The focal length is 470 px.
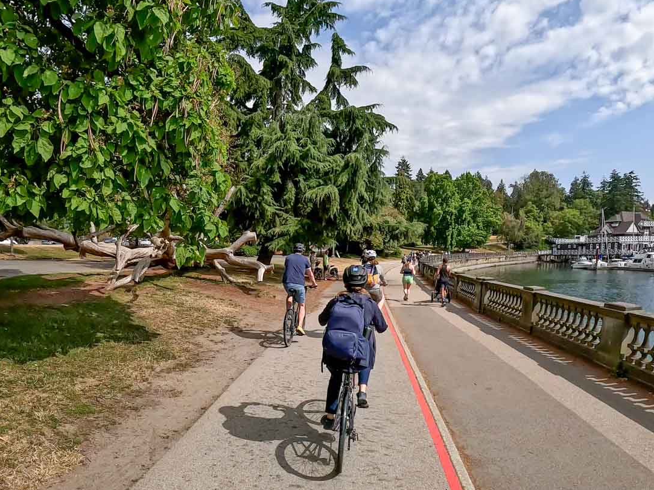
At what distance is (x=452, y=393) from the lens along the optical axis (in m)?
6.62

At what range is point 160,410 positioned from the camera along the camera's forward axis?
5669mm

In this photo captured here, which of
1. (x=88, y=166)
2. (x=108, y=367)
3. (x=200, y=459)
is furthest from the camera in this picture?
(x=108, y=367)

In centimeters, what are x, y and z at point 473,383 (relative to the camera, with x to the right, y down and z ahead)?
(219, 207, 710)

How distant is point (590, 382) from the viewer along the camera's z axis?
7.12m

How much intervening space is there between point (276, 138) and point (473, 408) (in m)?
17.5

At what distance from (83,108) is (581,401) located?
7.14 m

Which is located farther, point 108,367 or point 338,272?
point 338,272

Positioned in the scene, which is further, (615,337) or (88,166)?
(615,337)

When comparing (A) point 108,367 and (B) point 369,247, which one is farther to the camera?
(B) point 369,247

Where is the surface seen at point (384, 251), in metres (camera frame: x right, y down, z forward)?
(8.96, 1.01, 73.82)

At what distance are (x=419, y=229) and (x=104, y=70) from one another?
27284 millimetres

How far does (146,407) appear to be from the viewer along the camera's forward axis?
573 cm

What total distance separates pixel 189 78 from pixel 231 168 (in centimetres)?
1432

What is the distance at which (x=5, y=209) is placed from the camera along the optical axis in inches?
206

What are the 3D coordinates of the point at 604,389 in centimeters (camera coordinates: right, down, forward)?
(394, 205, 675)

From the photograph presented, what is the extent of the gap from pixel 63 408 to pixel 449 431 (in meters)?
4.27

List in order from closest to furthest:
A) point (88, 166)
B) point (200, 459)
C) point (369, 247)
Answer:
point (200, 459)
point (88, 166)
point (369, 247)

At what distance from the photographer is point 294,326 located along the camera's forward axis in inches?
381

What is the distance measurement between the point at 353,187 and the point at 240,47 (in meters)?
9.89

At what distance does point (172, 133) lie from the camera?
622 centimetres

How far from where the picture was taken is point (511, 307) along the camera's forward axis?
13137 mm

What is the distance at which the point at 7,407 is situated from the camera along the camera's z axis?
510cm
